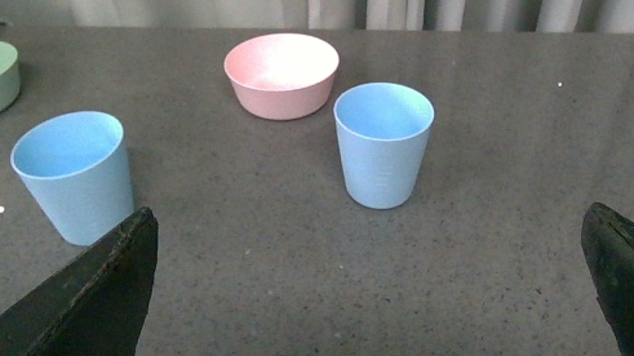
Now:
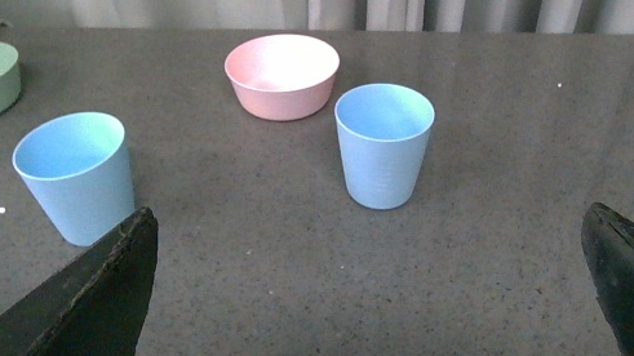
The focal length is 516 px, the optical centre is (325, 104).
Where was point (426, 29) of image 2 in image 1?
[426, 28]
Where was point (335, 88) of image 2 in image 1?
[334, 87]
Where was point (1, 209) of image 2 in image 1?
[0, 208]
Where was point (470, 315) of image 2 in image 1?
[469, 315]
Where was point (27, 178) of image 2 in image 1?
[25, 177]
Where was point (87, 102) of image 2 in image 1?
[85, 101]
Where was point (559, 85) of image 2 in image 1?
[560, 84]
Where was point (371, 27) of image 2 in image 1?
[371, 26]
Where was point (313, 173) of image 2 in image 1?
[312, 172]
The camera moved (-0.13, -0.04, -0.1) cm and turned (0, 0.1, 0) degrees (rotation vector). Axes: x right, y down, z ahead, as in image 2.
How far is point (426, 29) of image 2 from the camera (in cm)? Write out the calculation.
Same point in image 1: (426, 28)
Lens distortion: small
Corrected for the turn = (426, 28) rotated by (0, -0.1, 0) degrees = (425, 28)
Shift in x = 425 - 426 = -1 px, too small to triangulate
Depth by eye ≈ 71.5 cm
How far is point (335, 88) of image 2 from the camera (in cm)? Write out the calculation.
Same point in image 1: (334, 87)
Lens distortion: small
Corrected for the turn = (334, 87) rotated by (0, -0.1, 0) degrees = (333, 87)
Shift in x = 333 - 335 = -2 px, too small to triangulate
Depth by eye ≈ 58.2 cm
